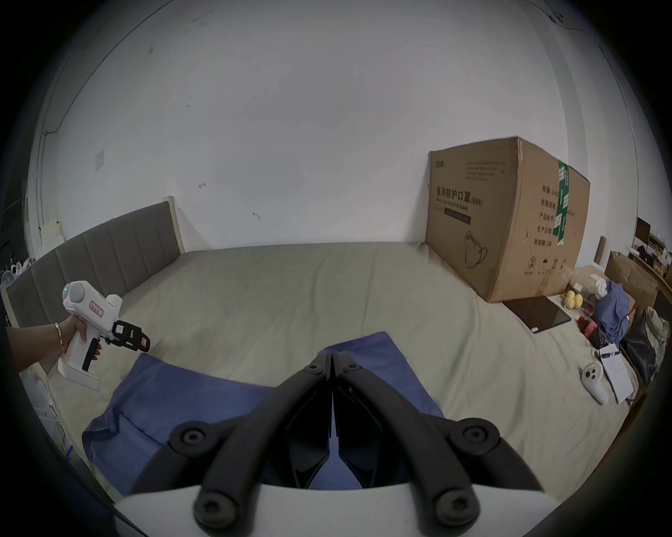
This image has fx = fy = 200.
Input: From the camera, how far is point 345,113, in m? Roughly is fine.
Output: Approximately 0.77 m
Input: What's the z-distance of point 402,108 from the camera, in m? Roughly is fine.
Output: Approximately 0.74 m
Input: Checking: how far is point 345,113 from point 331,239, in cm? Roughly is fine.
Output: Approximately 66 cm
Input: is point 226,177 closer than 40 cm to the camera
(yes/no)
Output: No
